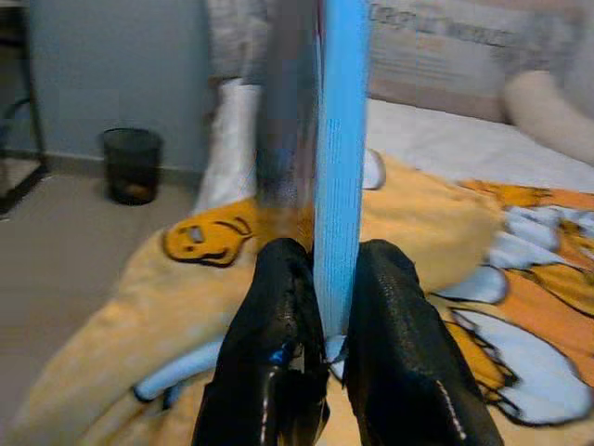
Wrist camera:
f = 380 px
How far away does the spot at pixel (343, 244) sit from the point where this was shot? Use centimetres. Round it. Use a full sentence.
=> In camera coordinates, the spot at pixel (343, 244) has a depth of 7 cm.
How far into the scene is the spot at pixel (556, 252), counting from the camera? Use centimetres. Round it. Use a full sentence.
=> The estimated depth of the spot at pixel (556, 252) from the camera is 58 cm.
Depth to the spot at pixel (362, 36), please. Use centimetres. Round it. Use a full sentence.
=> The z-distance from the camera to the spot at pixel (362, 36) is 7 cm.
Can you tell me which is farther away, the spot at pixel (186, 310) or the spot at pixel (346, 98)? Use a full sentence.
=> Comparing how far the spot at pixel (186, 310) and the spot at pixel (346, 98) are from the camera, the farther is the spot at pixel (186, 310).
What is the depth value of the spot at pixel (92, 331)? Use centimetres. Round it. Use a full sentence.
=> Looking through the camera, the spot at pixel (92, 331) is about 34 cm away.
Give me the range from the camera to the spot at pixel (324, 271). Use centimetres. Round it. Use a full sentence.
=> The spot at pixel (324, 271) lies at roughly 7 cm from the camera.
